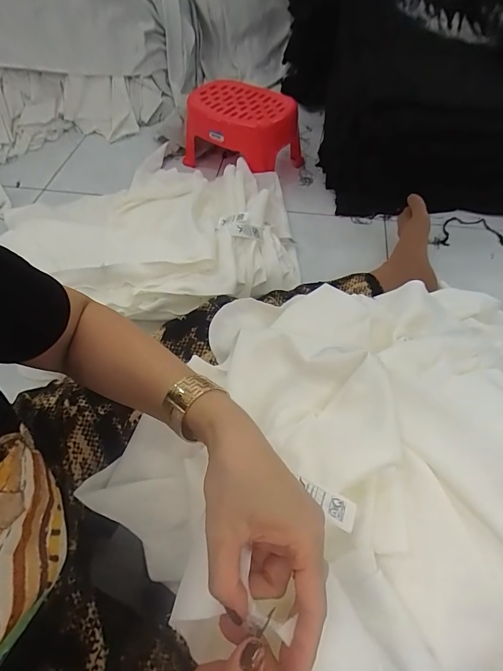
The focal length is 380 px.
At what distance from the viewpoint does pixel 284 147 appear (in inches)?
34.27

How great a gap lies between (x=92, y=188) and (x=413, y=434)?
85.3 cm

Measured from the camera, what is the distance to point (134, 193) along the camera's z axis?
80.1cm

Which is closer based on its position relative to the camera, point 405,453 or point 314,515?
point 314,515

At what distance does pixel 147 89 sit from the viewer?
102.2 centimetres

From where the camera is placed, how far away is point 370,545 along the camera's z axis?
33.2 centimetres

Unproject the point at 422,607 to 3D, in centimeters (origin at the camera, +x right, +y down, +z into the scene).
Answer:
(14.4, 22.8, 32.2)

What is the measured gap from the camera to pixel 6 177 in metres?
0.90

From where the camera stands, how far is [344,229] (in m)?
0.82

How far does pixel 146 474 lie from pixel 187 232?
1.301 feet

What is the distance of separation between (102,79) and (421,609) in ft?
4.02

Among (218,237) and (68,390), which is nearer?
(68,390)

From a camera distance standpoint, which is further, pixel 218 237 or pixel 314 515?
pixel 218 237

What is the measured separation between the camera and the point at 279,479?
0.806 ft

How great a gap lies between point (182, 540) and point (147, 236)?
19.67 inches

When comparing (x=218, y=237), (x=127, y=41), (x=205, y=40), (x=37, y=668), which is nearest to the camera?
(x=37, y=668)

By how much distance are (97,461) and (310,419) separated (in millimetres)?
234

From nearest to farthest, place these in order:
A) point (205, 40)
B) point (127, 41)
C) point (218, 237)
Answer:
point (218, 237) → point (127, 41) → point (205, 40)

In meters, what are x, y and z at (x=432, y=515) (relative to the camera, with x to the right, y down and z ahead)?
(0.162, 0.161, 0.343)

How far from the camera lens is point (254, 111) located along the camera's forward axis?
80.5 centimetres

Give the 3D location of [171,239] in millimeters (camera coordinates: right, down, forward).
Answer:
(-134, -162, 642)

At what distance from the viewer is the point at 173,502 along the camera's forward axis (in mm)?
375

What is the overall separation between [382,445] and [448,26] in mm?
965
